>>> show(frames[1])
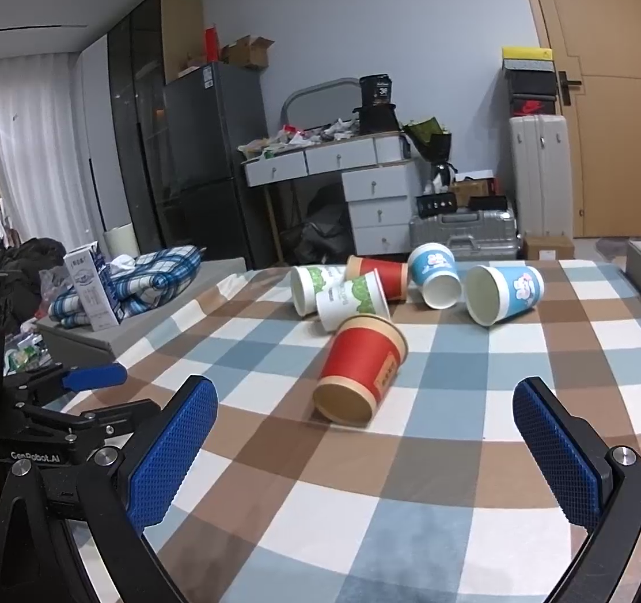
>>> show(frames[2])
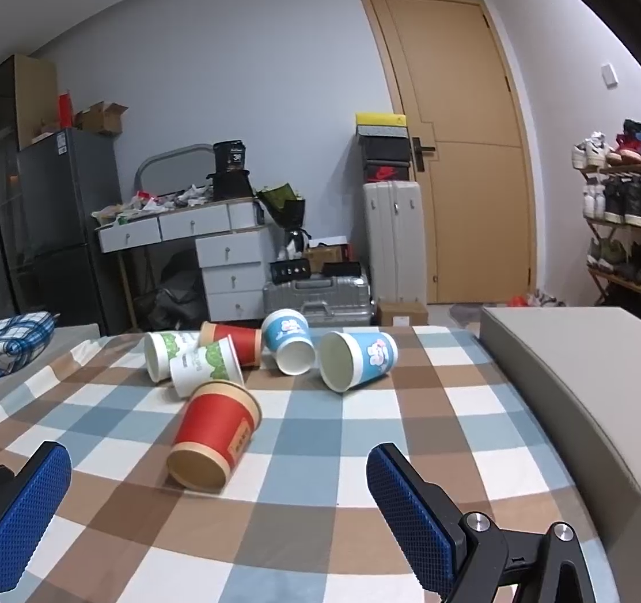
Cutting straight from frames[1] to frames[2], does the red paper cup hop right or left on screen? left
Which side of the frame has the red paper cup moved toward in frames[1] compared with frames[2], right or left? right
